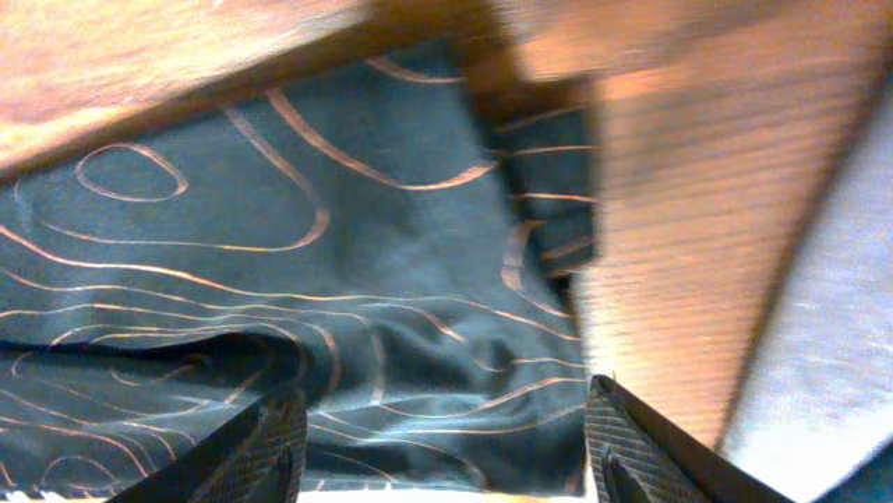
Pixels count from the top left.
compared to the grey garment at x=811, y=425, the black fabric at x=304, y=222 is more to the left in this shot.
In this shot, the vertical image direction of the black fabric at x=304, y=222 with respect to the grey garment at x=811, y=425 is up.
